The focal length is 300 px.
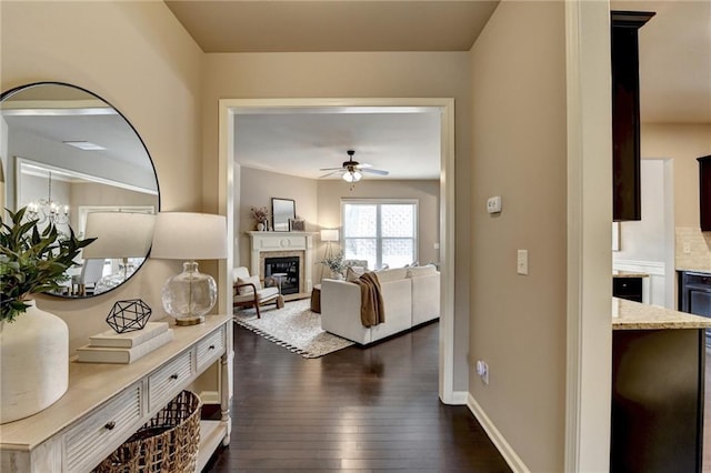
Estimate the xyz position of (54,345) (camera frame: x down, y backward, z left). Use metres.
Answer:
(0.33, -0.91, 0.90)

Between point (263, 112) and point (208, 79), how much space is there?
47 cm

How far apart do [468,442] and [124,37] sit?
3031 mm

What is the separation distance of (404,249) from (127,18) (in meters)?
6.81

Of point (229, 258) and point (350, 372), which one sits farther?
point (350, 372)

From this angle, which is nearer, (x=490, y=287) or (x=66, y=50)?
(x=66, y=50)

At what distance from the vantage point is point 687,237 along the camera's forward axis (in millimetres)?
3607

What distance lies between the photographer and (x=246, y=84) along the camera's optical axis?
2.36m

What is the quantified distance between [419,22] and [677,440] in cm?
263

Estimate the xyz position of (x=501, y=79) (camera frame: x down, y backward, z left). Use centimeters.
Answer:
(-95, -184, -88)

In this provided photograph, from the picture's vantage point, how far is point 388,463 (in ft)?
5.75

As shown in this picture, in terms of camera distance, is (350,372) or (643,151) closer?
(350,372)

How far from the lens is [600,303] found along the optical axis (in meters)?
1.17

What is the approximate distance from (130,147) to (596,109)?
216cm

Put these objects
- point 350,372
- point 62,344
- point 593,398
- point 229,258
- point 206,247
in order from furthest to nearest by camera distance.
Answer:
point 350,372
point 229,258
point 206,247
point 593,398
point 62,344

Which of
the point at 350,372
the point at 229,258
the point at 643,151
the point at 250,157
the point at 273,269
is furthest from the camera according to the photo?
the point at 273,269

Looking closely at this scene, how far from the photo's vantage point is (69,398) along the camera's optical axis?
940 millimetres

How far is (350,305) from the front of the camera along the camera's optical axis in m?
3.74

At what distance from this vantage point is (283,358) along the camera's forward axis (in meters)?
3.27

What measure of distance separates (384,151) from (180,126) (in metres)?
3.52

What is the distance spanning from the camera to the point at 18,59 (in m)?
1.08

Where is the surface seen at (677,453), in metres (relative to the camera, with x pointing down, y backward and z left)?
(0.97, -1.36, -1.44)

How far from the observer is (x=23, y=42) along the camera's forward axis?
3.62ft
